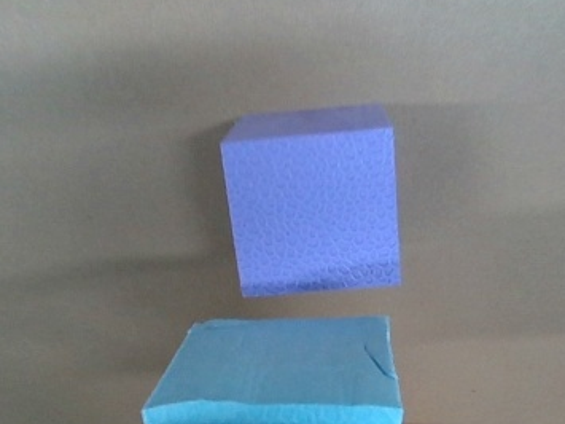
What depth would a depth sensor at the camera report for pixel (161, 10)? Report lengths in m.
0.259 m from the camera.

What's the distance between pixel (559, 303) and the purple block near (311, 204)? Report lengths in m.
About 0.149 m apart.

Work out how far pixel (540, 389) is from the camera's viewpoint. Report lengths in m.
It's about 0.304 m away.

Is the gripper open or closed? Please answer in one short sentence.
It cannot be determined from this photo whether the gripper is open or closed.

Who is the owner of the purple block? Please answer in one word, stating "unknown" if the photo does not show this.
Unknown

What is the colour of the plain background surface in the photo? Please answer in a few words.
Brownish grey

